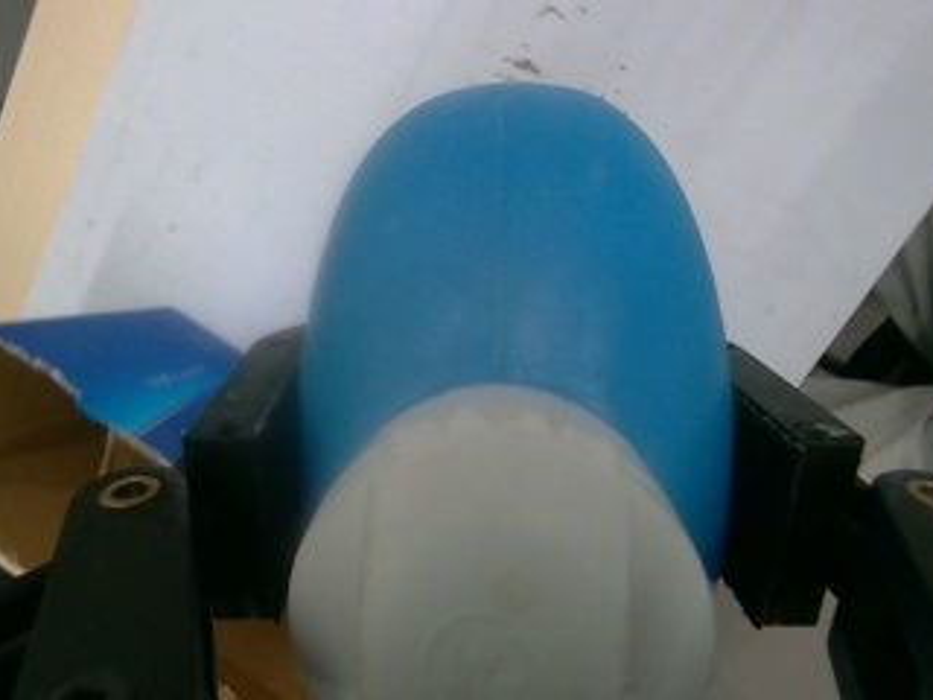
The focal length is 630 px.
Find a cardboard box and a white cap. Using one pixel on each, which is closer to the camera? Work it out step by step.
Cardboard box: pixel (45, 427), depth ~ 40.5 cm
White cap: pixel (500, 578), depth ~ 5.6 cm
Comparison: 5.6 < 40.5
Closer: white cap
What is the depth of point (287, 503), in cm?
8.2
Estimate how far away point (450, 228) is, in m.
0.080
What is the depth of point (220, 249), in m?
0.447
